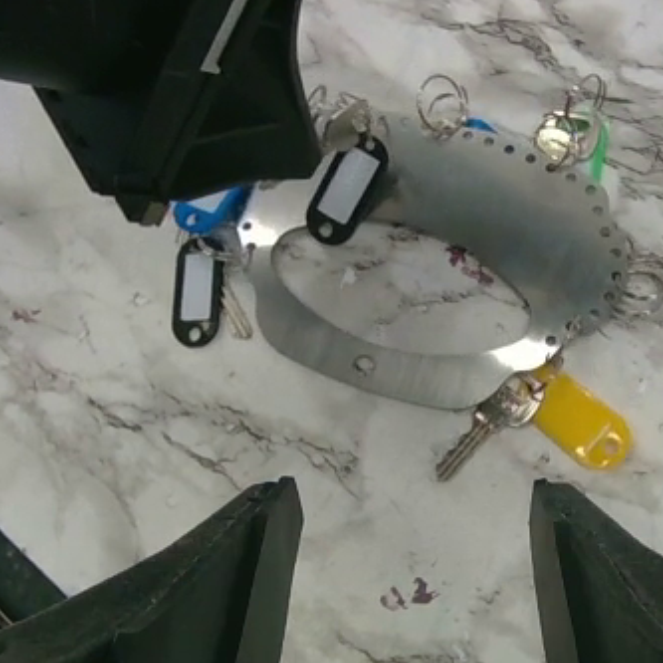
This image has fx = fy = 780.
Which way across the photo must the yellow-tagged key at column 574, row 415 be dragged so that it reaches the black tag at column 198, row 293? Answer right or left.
left
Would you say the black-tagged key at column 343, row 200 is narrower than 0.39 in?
No
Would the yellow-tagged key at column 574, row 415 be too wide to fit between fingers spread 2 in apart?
No
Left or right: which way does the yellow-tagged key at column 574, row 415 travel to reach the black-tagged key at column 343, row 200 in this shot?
left
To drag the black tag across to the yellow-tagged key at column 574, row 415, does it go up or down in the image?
down
